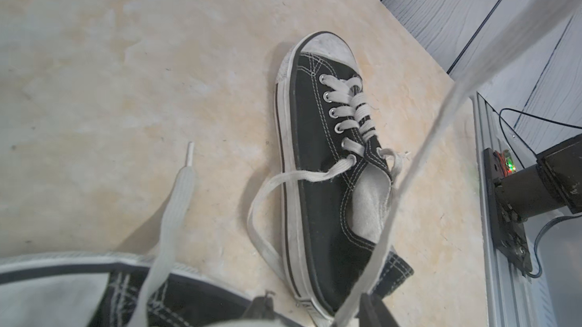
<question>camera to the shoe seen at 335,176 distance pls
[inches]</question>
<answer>Around 8 inches.</answer>
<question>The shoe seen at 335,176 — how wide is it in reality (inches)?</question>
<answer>Around 3 inches.</answer>
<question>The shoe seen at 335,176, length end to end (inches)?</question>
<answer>Around 8 inches.</answer>
